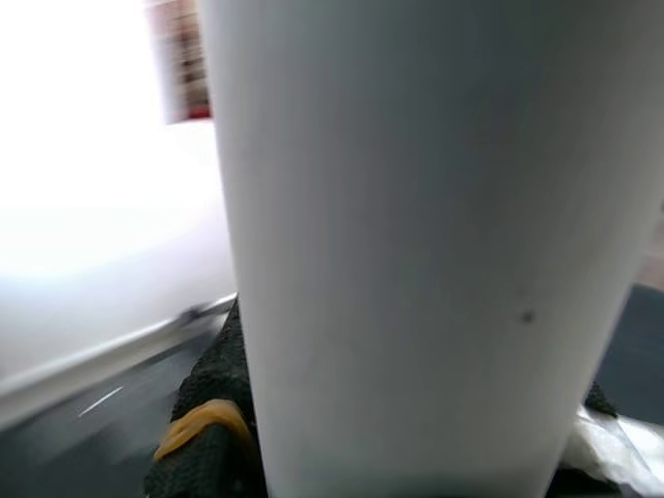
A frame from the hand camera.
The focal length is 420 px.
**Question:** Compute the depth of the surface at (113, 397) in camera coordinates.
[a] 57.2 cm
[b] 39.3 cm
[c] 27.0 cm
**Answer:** b

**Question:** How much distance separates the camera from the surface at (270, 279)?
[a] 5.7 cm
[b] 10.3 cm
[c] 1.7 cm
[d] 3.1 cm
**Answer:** a

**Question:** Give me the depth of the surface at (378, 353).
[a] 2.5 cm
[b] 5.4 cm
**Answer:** b

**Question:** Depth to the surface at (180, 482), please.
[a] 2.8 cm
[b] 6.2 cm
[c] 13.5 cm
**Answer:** b

